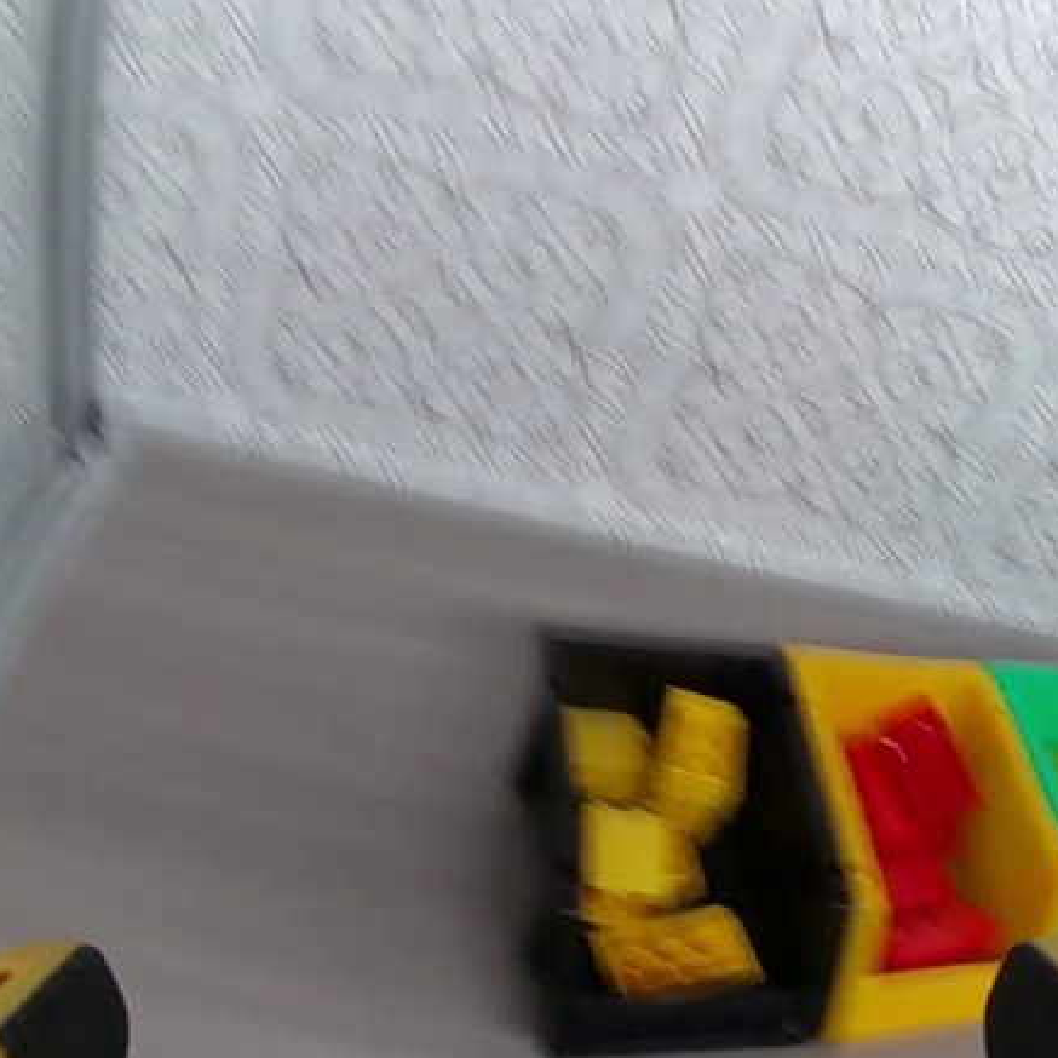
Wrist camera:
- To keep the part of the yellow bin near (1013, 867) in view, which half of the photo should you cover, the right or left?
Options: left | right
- left
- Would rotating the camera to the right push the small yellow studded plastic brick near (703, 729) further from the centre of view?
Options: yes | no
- no
